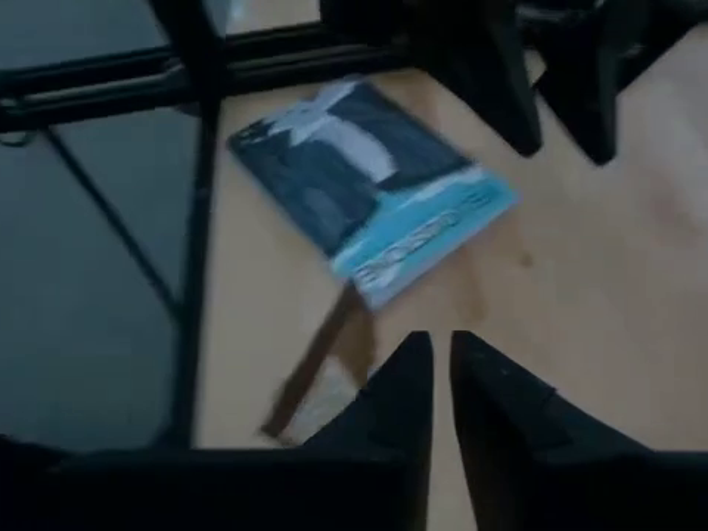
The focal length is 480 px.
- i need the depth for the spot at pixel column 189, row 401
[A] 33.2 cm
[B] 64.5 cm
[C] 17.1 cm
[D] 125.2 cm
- A
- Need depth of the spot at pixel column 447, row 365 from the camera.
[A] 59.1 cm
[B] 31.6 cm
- B
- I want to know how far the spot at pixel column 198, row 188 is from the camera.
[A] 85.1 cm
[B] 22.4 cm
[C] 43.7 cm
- C
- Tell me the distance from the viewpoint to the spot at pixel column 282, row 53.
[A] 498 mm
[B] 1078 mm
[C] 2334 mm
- A
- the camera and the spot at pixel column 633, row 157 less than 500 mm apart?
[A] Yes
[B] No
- A
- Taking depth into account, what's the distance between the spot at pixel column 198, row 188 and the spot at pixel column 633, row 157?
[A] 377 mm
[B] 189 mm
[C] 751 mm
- A
